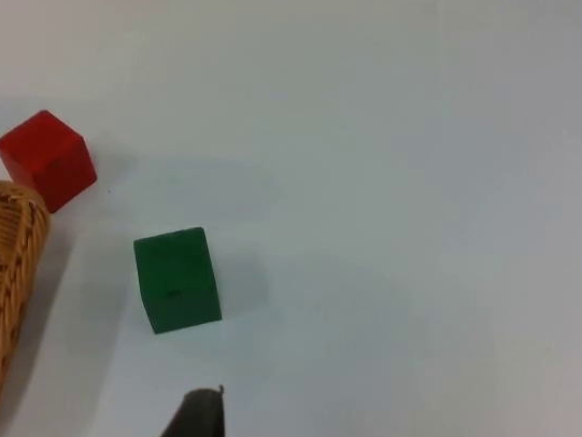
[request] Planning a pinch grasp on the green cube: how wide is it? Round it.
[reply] Around 5 centimetres
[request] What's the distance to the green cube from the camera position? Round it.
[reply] Around 42 centimetres
